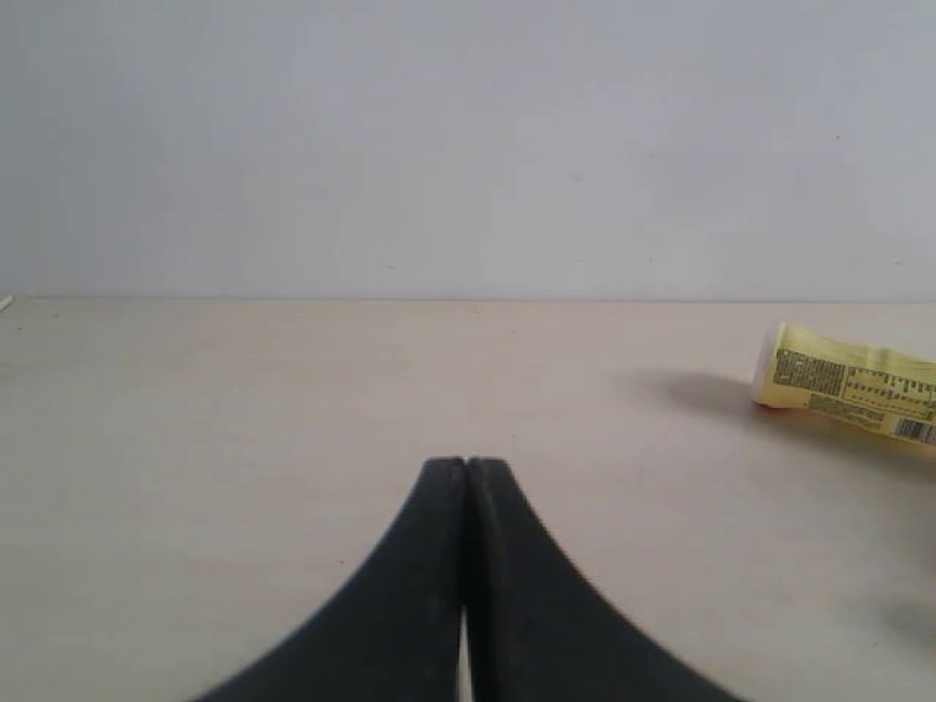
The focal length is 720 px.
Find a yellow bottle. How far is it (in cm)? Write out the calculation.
Pixel: (847, 386)
Endpoints: (842, 422), (865, 345)
Apparent size = sqrt((865 - 842)^2 + (422 - 345)^2) = 80 px
Actual size: about 5.7 cm
Depth = focal length * actual size / apparent size = 720 * 5.7 / 80 = 51.3 cm
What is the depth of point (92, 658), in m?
0.340
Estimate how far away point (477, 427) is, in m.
0.518
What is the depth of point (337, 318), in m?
0.683
